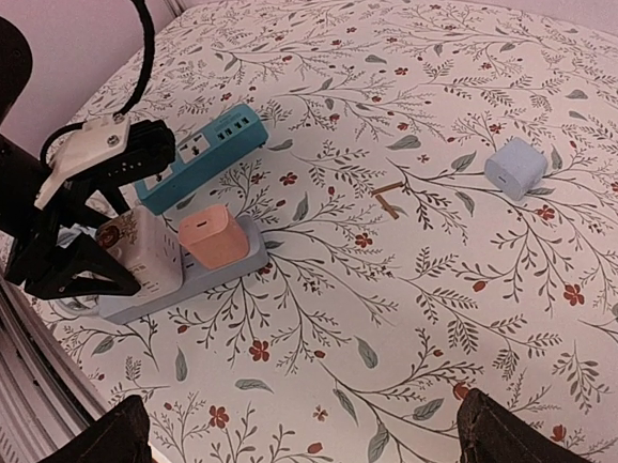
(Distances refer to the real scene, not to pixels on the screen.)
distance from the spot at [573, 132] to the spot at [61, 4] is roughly 89.8cm
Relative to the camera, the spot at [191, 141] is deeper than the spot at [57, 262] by 19.0cm.
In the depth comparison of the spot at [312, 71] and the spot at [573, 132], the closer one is the spot at [573, 132].
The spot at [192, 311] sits 30.8cm from the camera.
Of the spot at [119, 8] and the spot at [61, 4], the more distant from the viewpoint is the spot at [119, 8].
